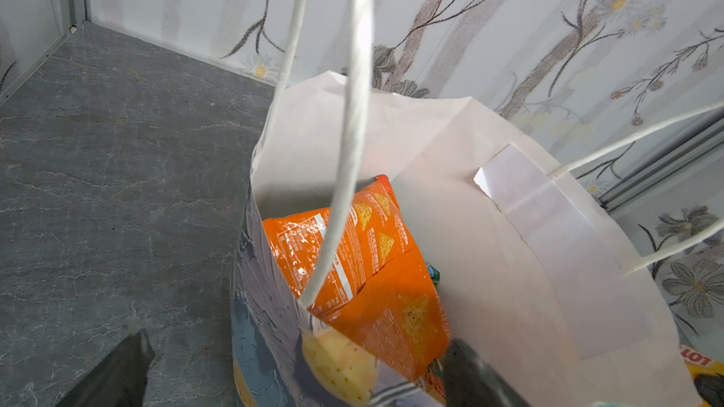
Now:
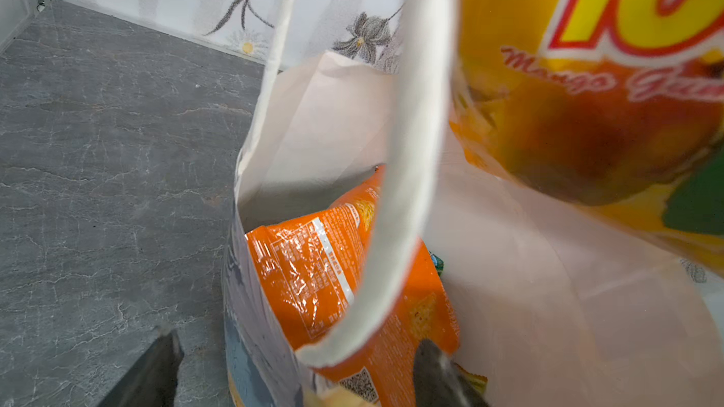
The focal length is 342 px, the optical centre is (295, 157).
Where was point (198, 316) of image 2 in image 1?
[206, 317]
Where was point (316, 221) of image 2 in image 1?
[318, 217]
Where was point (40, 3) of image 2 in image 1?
[72, 25]
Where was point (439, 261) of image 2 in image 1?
[435, 272]
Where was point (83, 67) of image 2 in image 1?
[109, 83]
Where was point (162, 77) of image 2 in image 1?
[180, 95]
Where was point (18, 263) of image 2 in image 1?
[43, 258]
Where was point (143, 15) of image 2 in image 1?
[165, 38]
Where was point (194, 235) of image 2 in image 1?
[204, 242]
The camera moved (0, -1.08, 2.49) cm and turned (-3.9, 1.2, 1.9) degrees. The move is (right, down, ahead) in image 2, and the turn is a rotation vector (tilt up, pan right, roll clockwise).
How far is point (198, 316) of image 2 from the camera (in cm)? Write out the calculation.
In image 1: (206, 317)
Lens distortion: small, but non-square pixels can throw off triangulation
Depth by eye ≈ 32.2 cm
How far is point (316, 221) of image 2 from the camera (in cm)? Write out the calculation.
In image 1: (318, 217)
Lens distortion: small
With the camera's turn undone = (318, 217) rotated by (3.9, -1.2, -1.9) degrees = (312, 193)
Parallax in y = 193 - 221 = -28 px
Pixels from centre = 193 - 157 = 36 px
Depth = (focal length · move down - pixels from centre · move ahead) / parallax = (342 · (-1.08) - 36 · 2.49) / (-28) = (-369.36 - 89.64) / (-28) = -459 / (-28) = 16.4 cm
